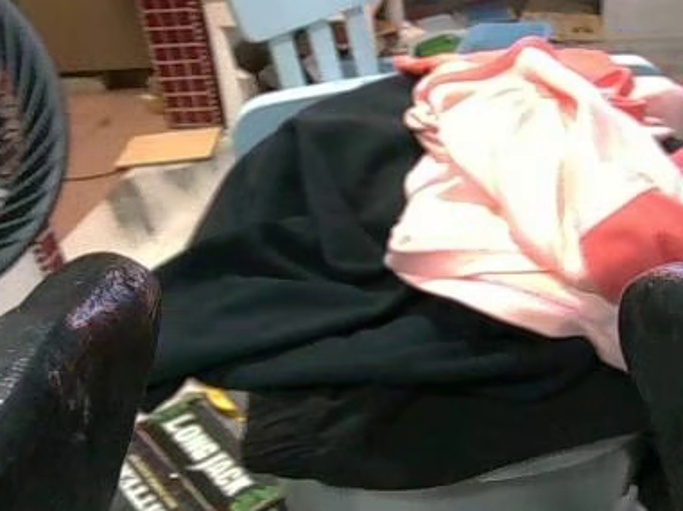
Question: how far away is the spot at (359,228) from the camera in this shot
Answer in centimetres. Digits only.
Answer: 43.5

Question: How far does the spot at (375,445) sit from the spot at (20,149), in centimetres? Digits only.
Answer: 33.8

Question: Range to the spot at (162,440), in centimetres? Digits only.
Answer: 101.3

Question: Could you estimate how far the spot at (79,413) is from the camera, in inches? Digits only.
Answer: 2.9

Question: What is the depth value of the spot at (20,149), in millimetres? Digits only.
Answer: 517

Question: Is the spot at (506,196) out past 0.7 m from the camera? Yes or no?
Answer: No

